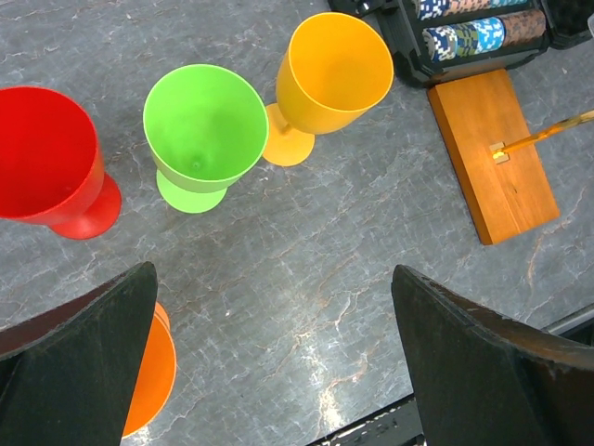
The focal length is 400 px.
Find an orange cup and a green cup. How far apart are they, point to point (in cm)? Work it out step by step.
Orange cup: at (336, 73), depth ≈ 36.5 cm
Green cup: at (204, 111), depth ≈ 32.7 cm
Gap across the image ≈ 12.2 cm
Depth gap = 36.5 - 32.7 = 3.8 cm
Straight-line distance = √(gap across the image² + depth gap²) = √(12.2² + 3.8²) = 12.8 cm
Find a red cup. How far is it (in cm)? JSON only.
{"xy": [21, 167], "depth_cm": 30.4}
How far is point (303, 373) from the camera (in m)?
0.432
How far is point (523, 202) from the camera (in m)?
0.514
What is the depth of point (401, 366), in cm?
46.3
